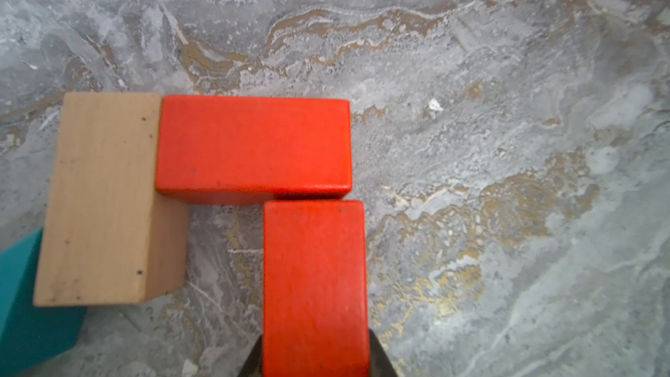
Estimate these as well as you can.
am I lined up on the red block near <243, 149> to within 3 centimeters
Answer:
No.
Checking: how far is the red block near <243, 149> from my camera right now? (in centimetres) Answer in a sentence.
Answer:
The camera is 8 centimeters from the red block near <243, 149>.
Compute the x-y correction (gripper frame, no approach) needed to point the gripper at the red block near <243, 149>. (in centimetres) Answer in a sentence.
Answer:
The alignment correction needed for the red block near <243, 149> in gripper coordinates is 2 centimeters to the left and 6 centimeters up.
